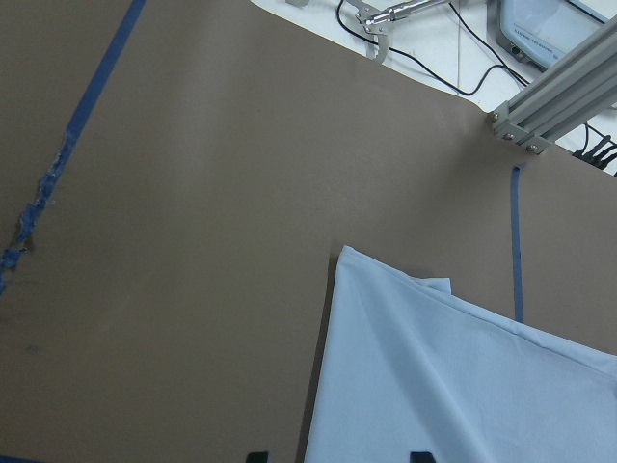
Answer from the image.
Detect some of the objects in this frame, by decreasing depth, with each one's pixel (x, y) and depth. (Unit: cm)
1. blue tape strip: [516, 174]; 47.9 cm
2. light blue cloth: [409, 365]; 34.7 cm
3. blue tape strip: [28, 218]; 28.1 cm

